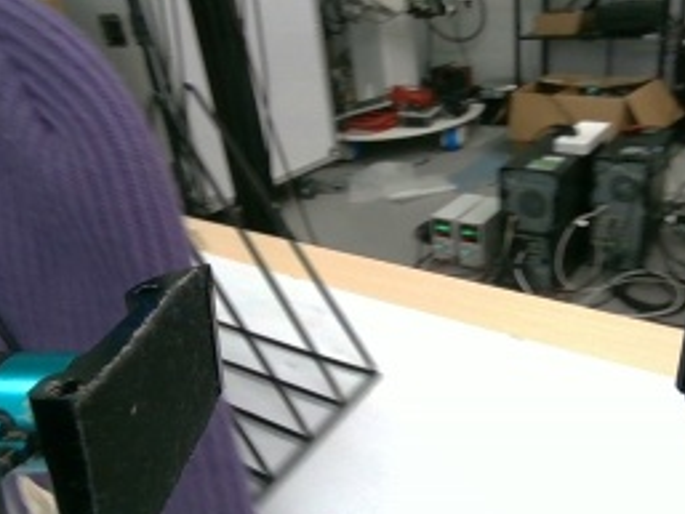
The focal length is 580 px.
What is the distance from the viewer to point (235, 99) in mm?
1363

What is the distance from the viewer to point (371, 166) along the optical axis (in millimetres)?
2755

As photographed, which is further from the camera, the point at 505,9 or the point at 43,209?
the point at 505,9

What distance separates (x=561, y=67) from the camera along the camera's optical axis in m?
3.033

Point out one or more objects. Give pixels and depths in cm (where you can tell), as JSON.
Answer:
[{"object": "hat", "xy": [9, 222], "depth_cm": 21.9}, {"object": "thin black wire stand", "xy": [289, 342]}]

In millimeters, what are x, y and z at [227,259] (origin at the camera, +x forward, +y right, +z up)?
(547, -105, -3)

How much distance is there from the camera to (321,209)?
2368 mm

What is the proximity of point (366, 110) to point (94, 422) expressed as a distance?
291.3 cm

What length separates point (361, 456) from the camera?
302 mm

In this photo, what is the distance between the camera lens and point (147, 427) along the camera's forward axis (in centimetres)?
7.9

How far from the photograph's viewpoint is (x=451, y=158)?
2.715 metres

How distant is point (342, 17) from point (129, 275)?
2.843m

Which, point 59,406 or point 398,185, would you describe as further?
point 398,185

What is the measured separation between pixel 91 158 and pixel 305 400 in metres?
0.200

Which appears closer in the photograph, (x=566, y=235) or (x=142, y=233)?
(x=142, y=233)

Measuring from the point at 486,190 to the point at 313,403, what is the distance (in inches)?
81.27

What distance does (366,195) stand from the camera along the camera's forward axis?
95.21 inches

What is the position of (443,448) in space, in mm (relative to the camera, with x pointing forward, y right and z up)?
(296, 53, -100)
